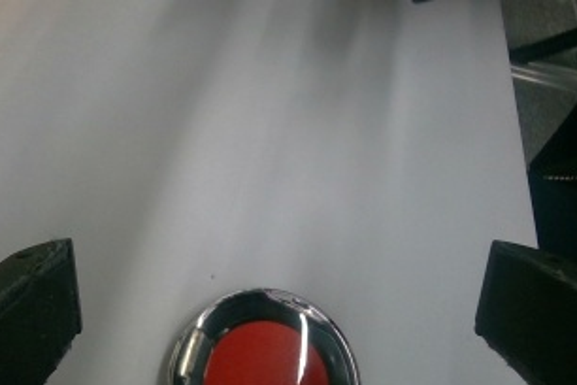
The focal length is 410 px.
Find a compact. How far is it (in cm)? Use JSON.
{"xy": [264, 372], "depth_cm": 13.1}
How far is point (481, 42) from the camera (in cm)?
23.0
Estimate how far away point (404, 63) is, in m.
0.216
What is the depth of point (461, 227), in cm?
17.3
